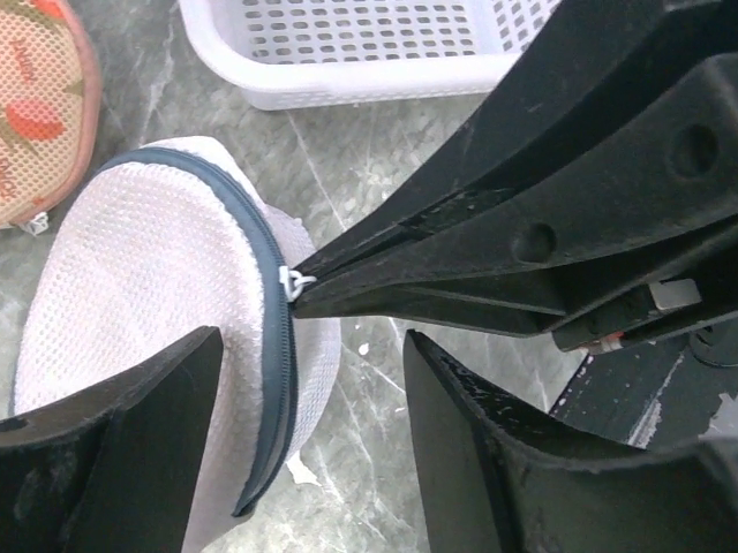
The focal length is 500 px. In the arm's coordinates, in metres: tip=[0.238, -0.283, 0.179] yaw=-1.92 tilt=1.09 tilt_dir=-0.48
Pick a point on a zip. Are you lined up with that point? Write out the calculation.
Zip: pixel (280, 394)
Spot straight below the gripper: (258, 355)
Offset right in the image ≈ -0.010 m, after correcting for the viewing angle (in raw pixels, the point is right of the landing spot)
Offset up in the image ≈ -0.016 m
Image right, in the arm's axes = (cos(yaw), sin(yaw)) = (cos(-1.92), sin(-1.92)) = (-0.342, -0.940)
Image up, in the arm's axes = (-sin(yaw), cos(yaw)) = (0.940, -0.342)
Move = offset right × image right + offset up × image up = -0.010 × (-0.342, -0.940) + (-0.016) × (0.940, -0.342) = (-0.012, 0.015) m
Target = tip + move = (0.238, -0.283) + (-0.012, 0.015) = (0.226, -0.268) m
Distance to move = √((-0.012)² + 0.015²) = 0.019 m
Lined up (within 0.02 m)? 0.019 < 0.02, so yes
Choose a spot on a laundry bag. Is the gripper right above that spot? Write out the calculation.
Laundry bag: pixel (175, 254)
Spot straight below the gripper: (258, 355)
Offset right in the image ≈ -0.042 m
Offset up in the image ≈ 0.027 m
Image right, in the arm's axes = (cos(yaw), sin(yaw)) = (cos(-1.92), sin(-1.92)) = (-0.342, -0.940)
Image up, in the arm's axes = (-sin(yaw), cos(yaw)) = (0.940, -0.342)
Move = offset right × image right + offset up × image up = -0.042 × (-0.342, -0.940) + 0.027 × (0.940, -0.342) = (0.040, 0.030) m
Target = tip + move = (0.238, -0.283) + (0.040, 0.030) = (0.278, -0.253) m
Distance to move = √(0.040² + 0.030²) = 0.050 m
Lined up (within 0.02 m)? 0.050 ≥ 0.02, so no
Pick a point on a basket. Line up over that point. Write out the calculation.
Basket: pixel (307, 52)
Spot straight below the gripper: (258, 355)
Offset right in the image ≈ 0.025 m
Offset up in the image ≈ 0.210 m
Image right, in the arm's axes = (cos(yaw), sin(yaw)) = (cos(-1.92), sin(-1.92)) = (-0.342, -0.940)
Image up, in the arm's axes = (-sin(yaw), cos(yaw)) = (0.940, -0.342)
Move = offset right × image right + offset up × image up = 0.025 × (-0.342, -0.940) + 0.210 × (0.940, -0.342) = (0.189, -0.095) m
Target = tip + move = (0.238, -0.283) + (0.189, -0.095) = (0.427, -0.378) m
Distance to move = √(0.189² + (-0.095)²) = 0.212 m
Lined up to begin with (within 0.02 m)? 0.212 ≥ 0.02, so no
